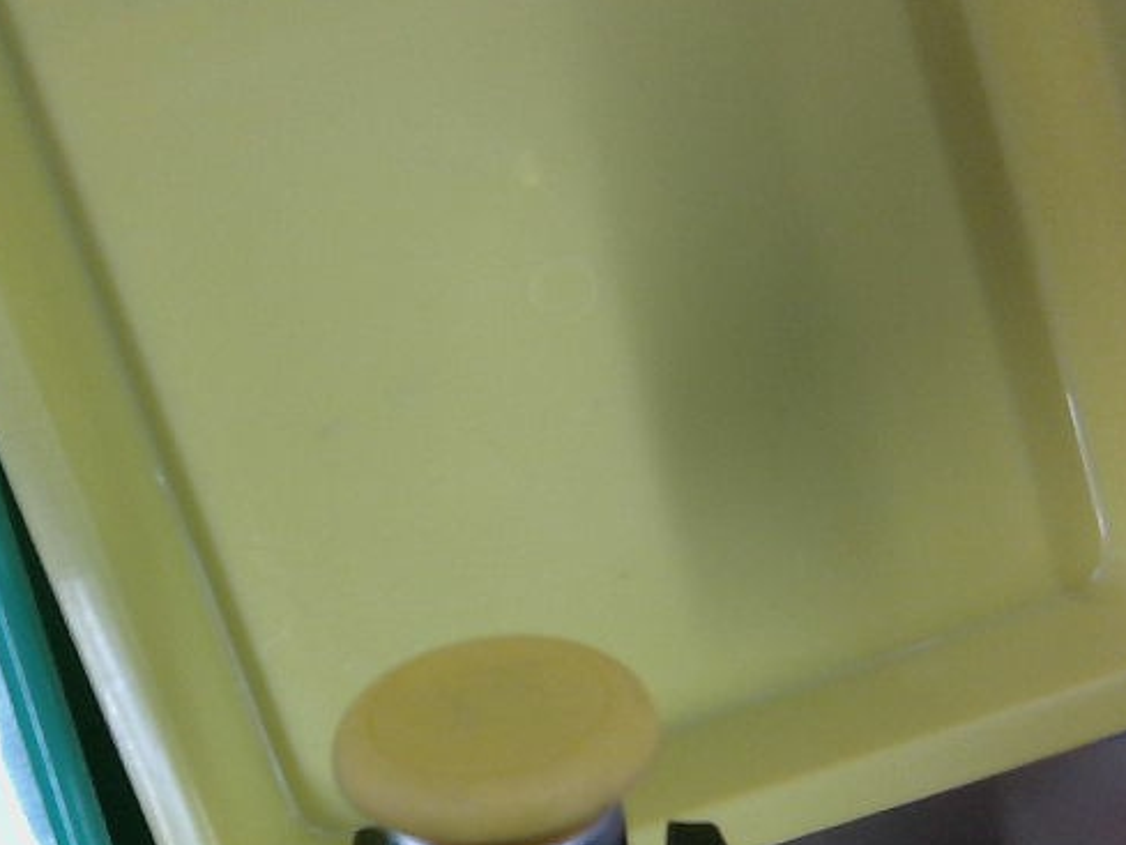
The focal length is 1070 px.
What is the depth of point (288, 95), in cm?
25.4
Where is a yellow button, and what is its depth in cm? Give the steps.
Location: (493, 744)
Opposite edges: (336, 775), (653, 711)
Size in the image = √((653 - 336)² + (775 - 711)²) = 323 px
True size ≈ 4.2 cm
Depth = focal length · true size / size in the image = 1070 · 4.2 / 323 = 13.9 cm
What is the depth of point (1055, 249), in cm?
25.6
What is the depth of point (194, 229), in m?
0.26
